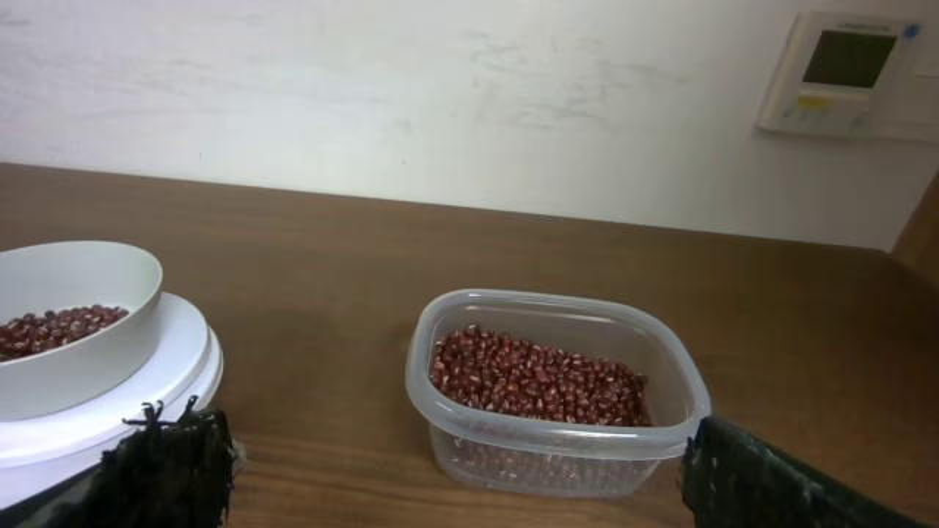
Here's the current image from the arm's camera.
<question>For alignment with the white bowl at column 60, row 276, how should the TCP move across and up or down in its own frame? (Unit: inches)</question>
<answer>10.2 inches left and 2.4 inches down</answer>
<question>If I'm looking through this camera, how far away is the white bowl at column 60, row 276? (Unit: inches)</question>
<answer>11.8 inches</answer>
